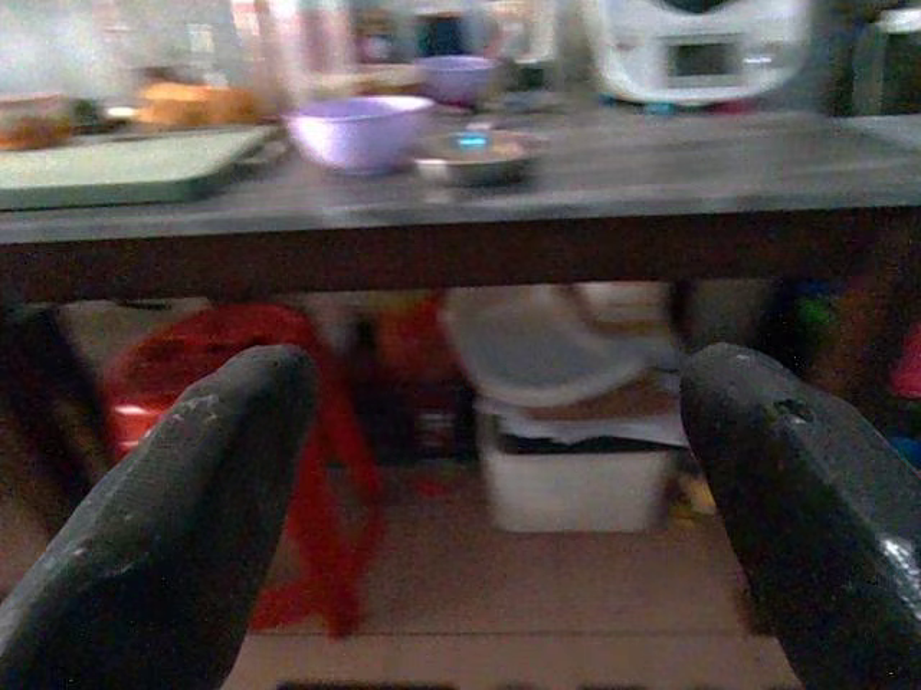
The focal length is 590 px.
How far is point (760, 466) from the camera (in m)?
0.076
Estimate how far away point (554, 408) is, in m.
0.948
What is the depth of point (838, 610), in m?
0.062
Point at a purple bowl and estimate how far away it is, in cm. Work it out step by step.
Pixel: (458, 79)
Edge pixels: (425, 81), (490, 81)
Span in pixels = 490 − 425 = 65 px
True span ≈ 10.5 cm
Distance from the camera = focal length × true span ÷ span in pixels = 590 × 10.5 ÷ 65 = 95.3 cm
